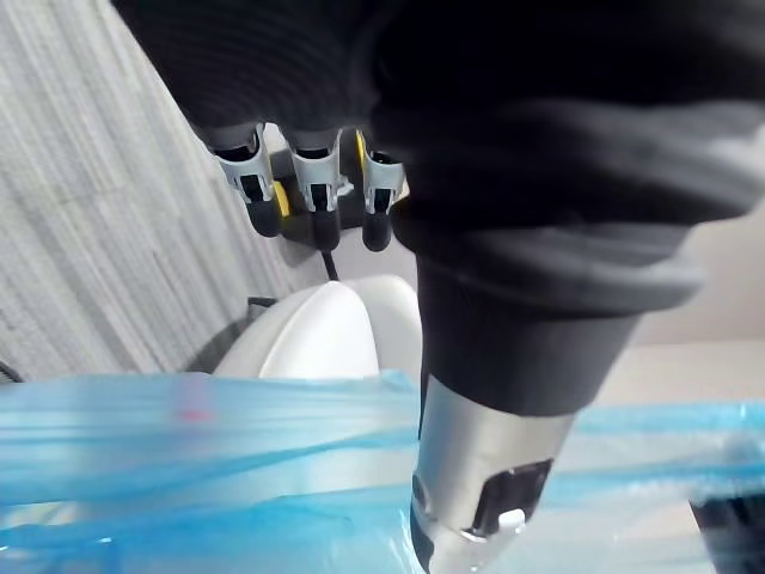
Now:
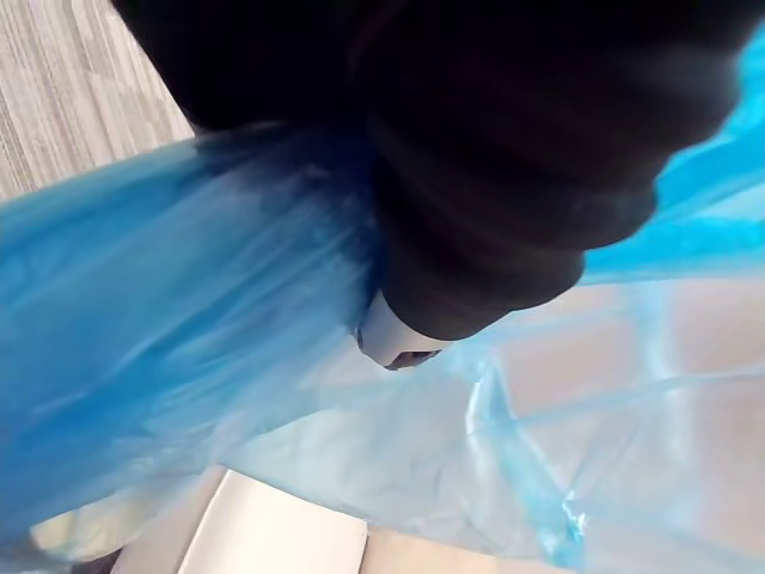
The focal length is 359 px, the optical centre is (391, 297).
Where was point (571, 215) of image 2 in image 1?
on the gripper
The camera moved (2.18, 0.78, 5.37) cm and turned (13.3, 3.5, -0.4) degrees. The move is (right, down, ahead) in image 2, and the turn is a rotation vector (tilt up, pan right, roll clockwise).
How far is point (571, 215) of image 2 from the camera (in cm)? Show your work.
Same point in image 1: it moves with the camera, so can't triangulate
Depth by eye: about 6.7 cm
